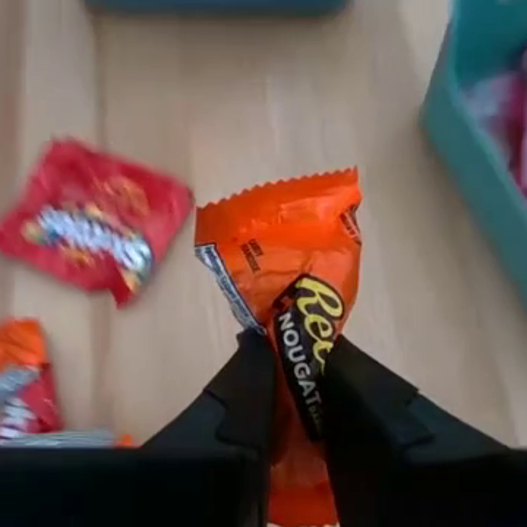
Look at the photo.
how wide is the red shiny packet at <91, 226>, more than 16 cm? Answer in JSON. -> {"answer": false}
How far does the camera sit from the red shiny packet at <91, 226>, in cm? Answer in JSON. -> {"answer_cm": 23.5}
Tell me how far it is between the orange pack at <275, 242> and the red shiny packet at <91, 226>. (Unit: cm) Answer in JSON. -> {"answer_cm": 16.1}
